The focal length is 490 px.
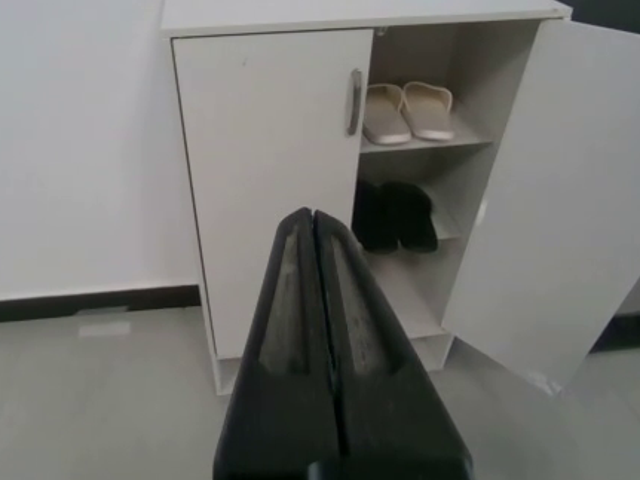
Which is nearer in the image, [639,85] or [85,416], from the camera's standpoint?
[639,85]

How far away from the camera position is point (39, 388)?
94.9cm

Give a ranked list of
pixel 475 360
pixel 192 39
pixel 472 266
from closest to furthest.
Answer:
1. pixel 192 39
2. pixel 472 266
3. pixel 475 360

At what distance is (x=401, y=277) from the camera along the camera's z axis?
1096 millimetres

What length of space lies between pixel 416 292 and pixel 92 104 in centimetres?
74.0

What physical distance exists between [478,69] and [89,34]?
0.626 m

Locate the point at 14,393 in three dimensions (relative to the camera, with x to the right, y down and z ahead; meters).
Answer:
(-0.632, 0.317, 0.935)

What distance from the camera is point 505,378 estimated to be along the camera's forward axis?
1.080 m

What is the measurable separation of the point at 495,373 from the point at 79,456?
86.8 cm

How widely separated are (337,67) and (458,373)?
0.746m

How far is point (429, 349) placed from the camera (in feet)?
3.454

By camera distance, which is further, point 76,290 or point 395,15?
point 76,290

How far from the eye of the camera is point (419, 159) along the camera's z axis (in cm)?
103.0

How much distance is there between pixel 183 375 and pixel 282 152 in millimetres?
590

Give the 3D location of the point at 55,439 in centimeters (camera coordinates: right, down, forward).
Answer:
(-50.6, 38.3, 87.3)

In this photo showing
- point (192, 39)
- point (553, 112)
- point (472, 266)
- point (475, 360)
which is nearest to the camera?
point (192, 39)

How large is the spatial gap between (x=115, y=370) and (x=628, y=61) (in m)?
1.023

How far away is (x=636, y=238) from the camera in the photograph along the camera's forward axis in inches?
26.77

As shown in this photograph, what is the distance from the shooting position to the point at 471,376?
3.526ft

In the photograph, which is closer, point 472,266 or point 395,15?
point 395,15

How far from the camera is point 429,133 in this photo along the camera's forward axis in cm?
75.1

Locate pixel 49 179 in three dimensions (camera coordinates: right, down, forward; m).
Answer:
(-0.515, -0.116, 0.877)

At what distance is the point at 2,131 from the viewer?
0.801 m
